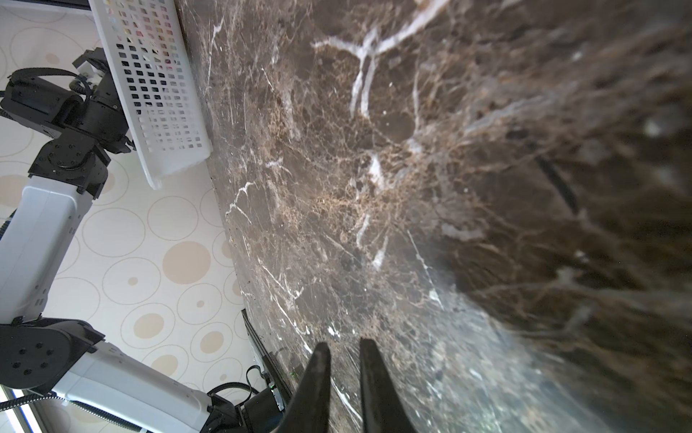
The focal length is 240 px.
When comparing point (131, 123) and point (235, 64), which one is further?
point (131, 123)

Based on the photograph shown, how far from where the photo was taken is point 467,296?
9.3 cm

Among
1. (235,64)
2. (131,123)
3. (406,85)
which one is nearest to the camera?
(406,85)

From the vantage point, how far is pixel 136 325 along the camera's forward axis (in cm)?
57.8

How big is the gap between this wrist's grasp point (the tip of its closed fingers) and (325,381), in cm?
2.2

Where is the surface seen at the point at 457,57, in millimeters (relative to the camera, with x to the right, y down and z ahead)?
(36, -46, 76)

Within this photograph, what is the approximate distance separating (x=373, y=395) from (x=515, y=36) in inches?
3.81

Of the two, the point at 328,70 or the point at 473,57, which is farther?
the point at 328,70

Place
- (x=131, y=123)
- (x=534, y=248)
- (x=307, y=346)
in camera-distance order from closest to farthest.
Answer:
(x=534, y=248), (x=307, y=346), (x=131, y=123)

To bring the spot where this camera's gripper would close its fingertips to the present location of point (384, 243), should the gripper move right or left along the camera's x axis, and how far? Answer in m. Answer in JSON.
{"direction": "right", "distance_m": 0.020}

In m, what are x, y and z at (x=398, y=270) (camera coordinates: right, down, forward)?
(0.027, 0.025, 0.121)

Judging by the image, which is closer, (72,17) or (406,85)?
(406,85)

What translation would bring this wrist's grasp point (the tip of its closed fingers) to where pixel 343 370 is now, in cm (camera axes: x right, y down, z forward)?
(-0.1, 7.4, 11.4)

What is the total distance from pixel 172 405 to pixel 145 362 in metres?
0.322

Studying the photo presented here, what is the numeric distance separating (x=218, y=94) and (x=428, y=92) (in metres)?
0.329

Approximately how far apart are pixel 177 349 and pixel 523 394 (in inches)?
30.92

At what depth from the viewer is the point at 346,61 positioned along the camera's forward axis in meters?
0.115

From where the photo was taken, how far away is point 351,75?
0.115 meters

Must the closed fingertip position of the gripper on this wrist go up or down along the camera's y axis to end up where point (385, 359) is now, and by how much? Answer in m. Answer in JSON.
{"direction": "down", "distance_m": 0.033}

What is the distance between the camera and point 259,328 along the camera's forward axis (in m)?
0.528

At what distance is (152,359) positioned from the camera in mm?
601

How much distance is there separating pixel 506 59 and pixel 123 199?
0.728 meters

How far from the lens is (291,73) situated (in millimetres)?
160

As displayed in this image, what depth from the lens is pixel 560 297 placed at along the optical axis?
69 millimetres

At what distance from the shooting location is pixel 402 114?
9.7 cm

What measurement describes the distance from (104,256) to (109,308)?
11.3 centimetres

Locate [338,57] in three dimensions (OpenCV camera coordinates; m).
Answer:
(-0.003, -0.072, 0.119)
